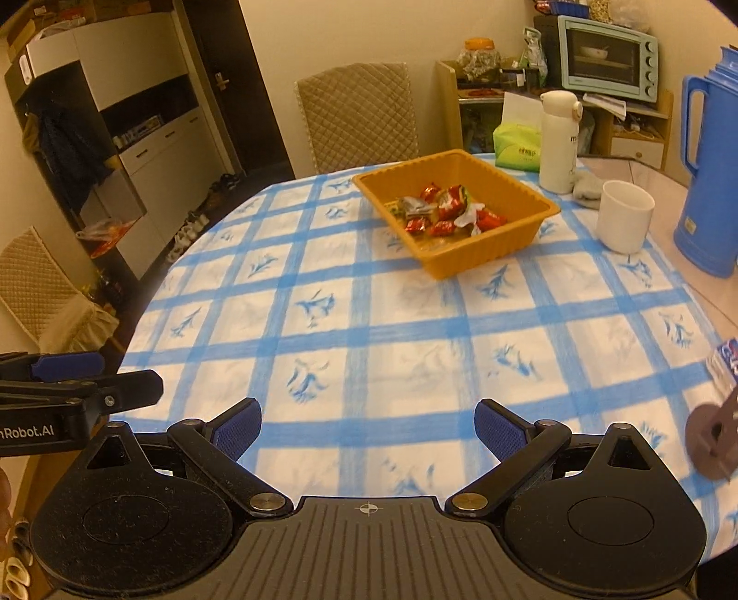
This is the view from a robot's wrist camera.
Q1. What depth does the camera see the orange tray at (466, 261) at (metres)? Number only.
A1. 0.42

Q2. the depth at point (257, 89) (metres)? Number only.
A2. 2.57

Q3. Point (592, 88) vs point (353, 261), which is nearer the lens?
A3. point (353, 261)

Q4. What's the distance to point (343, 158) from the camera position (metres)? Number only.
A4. 1.29

